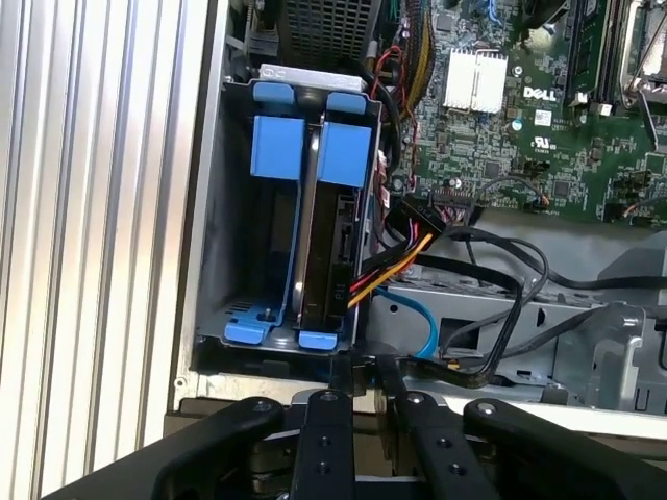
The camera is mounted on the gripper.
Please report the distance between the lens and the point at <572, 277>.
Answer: The point at <572, 277> sits about 341 mm away.
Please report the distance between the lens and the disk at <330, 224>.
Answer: The disk at <330, 224> sits about 185 mm away.
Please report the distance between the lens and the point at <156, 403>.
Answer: The point at <156, 403> sits about 345 mm away.
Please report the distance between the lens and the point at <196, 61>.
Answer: The point at <196, 61> sits about 331 mm away.
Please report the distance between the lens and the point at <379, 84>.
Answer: The point at <379, 84> sits about 233 mm away.
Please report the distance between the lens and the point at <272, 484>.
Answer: The point at <272, 484> sits about 106 mm away.
